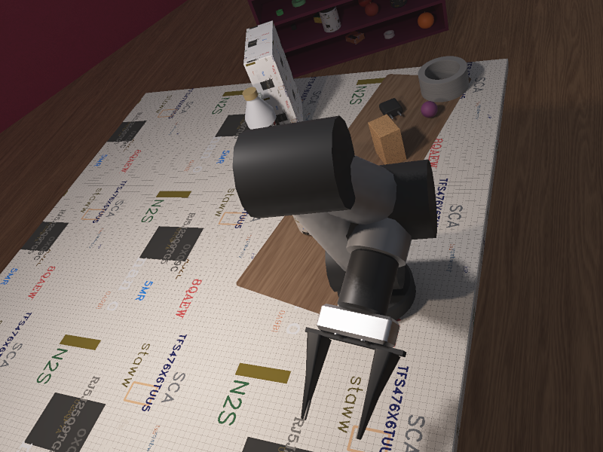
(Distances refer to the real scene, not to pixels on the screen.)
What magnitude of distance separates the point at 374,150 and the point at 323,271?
0.327 meters

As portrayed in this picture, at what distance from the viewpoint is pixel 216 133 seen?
1.379 metres

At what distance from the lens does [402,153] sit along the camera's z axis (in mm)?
1074

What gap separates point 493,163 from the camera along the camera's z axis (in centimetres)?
101.2

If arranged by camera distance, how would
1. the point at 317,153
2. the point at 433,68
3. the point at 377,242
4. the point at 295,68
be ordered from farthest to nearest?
1. the point at 295,68
2. the point at 433,68
3. the point at 377,242
4. the point at 317,153

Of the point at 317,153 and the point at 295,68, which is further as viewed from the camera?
the point at 295,68

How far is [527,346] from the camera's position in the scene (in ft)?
4.752

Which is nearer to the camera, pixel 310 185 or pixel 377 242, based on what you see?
pixel 310 185

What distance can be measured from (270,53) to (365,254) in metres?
0.637

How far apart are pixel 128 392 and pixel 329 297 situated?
375 mm

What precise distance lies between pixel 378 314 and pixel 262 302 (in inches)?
15.18

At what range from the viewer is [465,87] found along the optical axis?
117.5 cm

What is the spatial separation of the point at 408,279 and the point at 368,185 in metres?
0.312

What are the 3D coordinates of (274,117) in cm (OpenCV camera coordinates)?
(-5.6, -22.7, 113.0)

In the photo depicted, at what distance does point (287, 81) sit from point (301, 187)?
74.9 cm

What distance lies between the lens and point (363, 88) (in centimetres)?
131.5

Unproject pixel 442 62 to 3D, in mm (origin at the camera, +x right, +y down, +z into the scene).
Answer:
(317, -368, 1212)

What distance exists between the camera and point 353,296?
601 mm

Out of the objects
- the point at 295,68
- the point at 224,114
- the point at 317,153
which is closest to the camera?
the point at 317,153

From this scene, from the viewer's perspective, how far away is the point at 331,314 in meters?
0.622

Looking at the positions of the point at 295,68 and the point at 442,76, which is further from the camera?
the point at 295,68

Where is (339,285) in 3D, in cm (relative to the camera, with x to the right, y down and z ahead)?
(5.7, 9.0, 80.3)

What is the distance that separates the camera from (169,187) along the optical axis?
1278mm
